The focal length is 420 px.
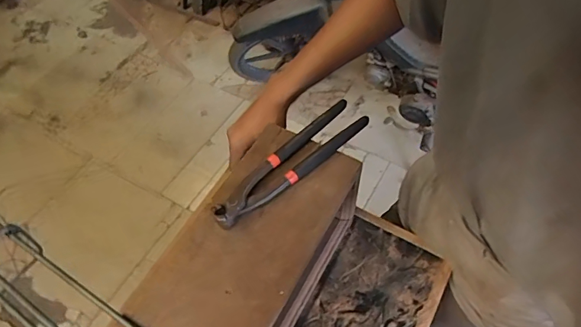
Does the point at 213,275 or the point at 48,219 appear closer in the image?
the point at 213,275

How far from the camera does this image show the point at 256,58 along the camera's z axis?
1859 millimetres

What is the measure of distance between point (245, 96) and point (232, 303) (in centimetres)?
170.5

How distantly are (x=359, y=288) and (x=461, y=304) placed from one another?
134mm

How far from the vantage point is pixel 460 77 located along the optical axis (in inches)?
14.09

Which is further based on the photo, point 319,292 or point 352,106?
point 352,106

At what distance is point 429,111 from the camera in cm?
157.4

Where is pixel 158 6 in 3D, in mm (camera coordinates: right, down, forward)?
(-808, -956, 2557)

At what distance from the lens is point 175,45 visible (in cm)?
233.5

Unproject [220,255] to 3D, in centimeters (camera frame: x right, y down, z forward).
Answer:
(-7.4, 9.7, 44.5)

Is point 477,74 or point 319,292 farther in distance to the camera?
point 319,292

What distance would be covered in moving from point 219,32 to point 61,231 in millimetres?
1359

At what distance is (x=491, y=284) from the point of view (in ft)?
1.50

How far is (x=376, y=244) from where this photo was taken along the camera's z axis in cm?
60.0

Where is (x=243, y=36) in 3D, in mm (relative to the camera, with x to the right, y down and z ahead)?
(-178, -480, 1582)

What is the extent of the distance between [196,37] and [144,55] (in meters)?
0.31

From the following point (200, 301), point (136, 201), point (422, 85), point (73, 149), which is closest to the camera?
point (200, 301)

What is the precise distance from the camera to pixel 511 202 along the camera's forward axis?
1.151 feet

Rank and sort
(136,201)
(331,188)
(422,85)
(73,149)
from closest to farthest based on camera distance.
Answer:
1. (331,188)
2. (422,85)
3. (136,201)
4. (73,149)

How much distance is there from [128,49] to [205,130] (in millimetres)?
828

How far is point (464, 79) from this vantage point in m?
0.35

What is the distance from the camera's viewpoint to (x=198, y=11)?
2542 millimetres

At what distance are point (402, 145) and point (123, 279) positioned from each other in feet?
4.03
